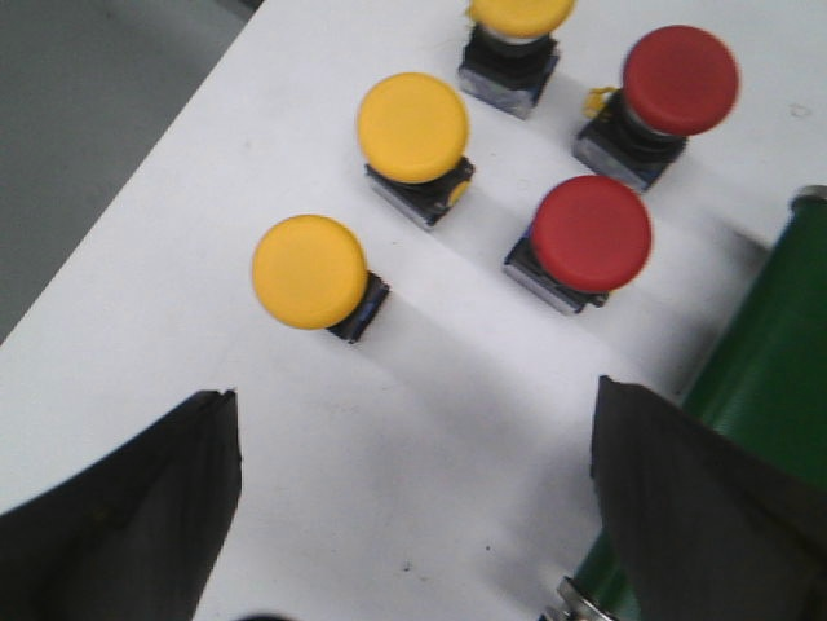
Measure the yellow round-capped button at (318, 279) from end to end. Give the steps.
Actual size ≈ 3.8 cm
Opposite edges: (269, 230), (350, 312)
Size in pixels = sqrt((350 - 269)^2 + (312 - 230)^2) = 115 px
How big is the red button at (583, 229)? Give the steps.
Actual size ≈ 3.7 cm
Opposite edges: (539, 207), (645, 260)
Size in pixels = sqrt((645 - 539)^2 + (260 - 207)^2) = 119 px
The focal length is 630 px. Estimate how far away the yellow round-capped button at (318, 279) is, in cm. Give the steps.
Depth = focal length * actual size / size in pixels = 630 * 3.8 / 115 = 20.8 cm
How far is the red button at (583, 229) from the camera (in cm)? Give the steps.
Depth = focal length * actual size / size in pixels = 630 * 3.7 / 119 = 19.6 cm
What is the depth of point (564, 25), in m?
0.29
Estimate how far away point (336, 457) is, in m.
0.27
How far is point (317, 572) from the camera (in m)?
0.26
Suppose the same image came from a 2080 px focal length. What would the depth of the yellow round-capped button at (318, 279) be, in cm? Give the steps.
Depth = focal length * actual size / size in pixels = 2080 * 3.8 / 115 = 68.7 cm
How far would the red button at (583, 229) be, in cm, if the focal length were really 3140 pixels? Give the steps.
Depth = focal length * actual size / size in pixels = 3140 * 3.7 / 119 = 97.6 cm
